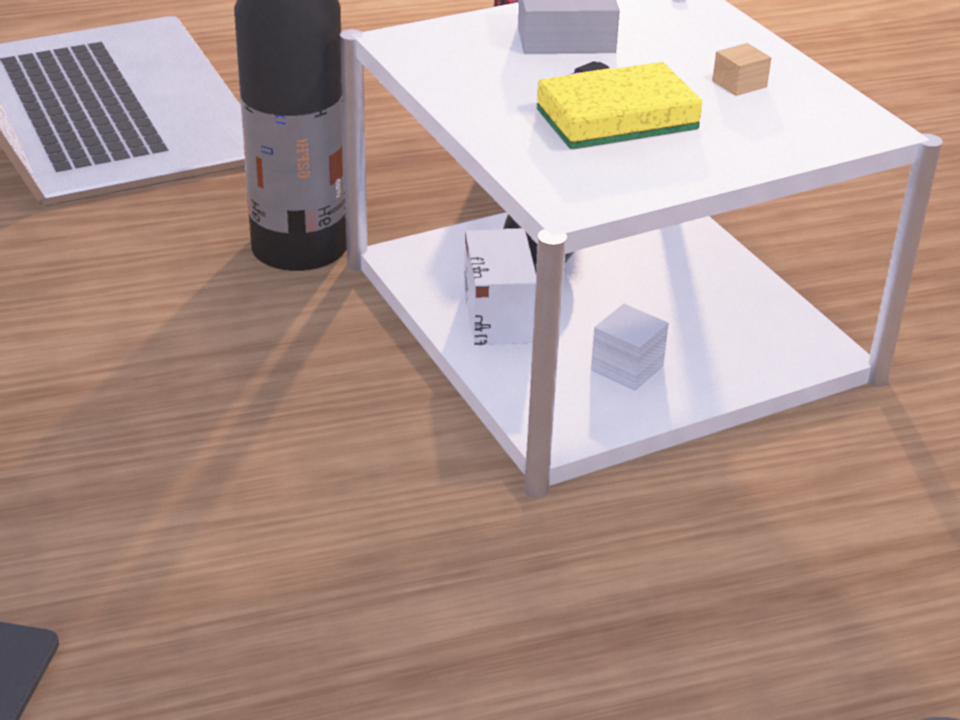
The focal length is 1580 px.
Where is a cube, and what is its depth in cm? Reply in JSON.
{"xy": [629, 346], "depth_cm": 123.7}
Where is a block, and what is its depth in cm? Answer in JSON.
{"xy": [568, 26], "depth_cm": 125.5}
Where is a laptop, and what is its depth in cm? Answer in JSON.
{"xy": [114, 110], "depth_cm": 161.6}
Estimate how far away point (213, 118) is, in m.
1.610
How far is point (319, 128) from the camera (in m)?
1.335
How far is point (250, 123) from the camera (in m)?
1.339
